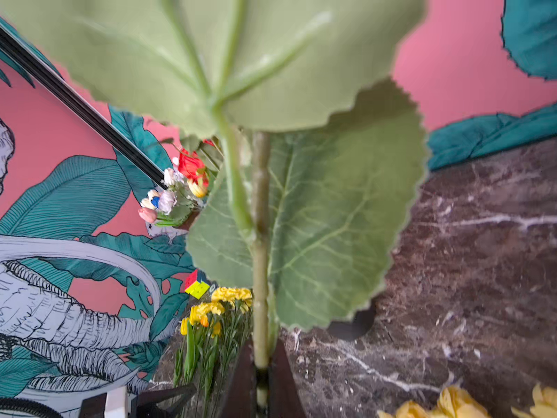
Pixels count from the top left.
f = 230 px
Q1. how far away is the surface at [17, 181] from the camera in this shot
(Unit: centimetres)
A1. ~53.7 cm

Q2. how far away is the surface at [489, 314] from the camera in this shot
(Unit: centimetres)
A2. ~32.8 cm

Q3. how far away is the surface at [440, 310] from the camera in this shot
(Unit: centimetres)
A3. ~36.0 cm

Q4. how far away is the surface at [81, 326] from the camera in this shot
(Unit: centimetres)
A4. ~58.0 cm

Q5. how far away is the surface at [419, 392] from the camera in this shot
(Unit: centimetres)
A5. ~31.7 cm

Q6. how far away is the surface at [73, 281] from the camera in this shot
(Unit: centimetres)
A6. ~58.5 cm

